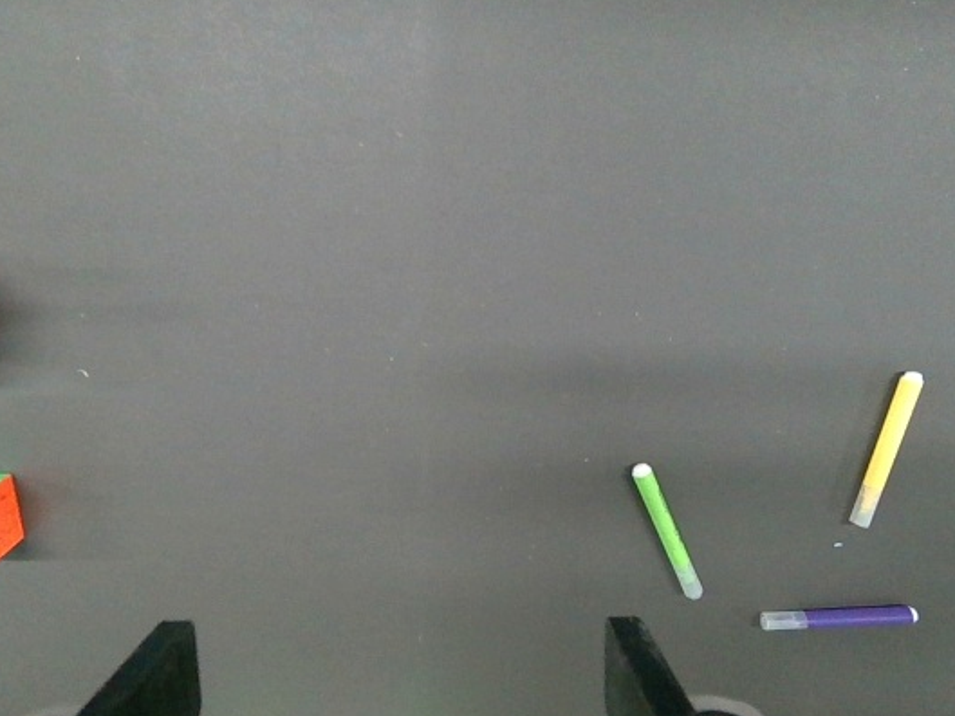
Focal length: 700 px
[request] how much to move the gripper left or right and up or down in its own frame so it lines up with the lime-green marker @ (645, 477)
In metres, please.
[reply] right: 0.167, down: 0.035
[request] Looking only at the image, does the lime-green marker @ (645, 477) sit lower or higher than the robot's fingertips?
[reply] higher
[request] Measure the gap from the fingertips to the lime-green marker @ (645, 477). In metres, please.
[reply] 0.428
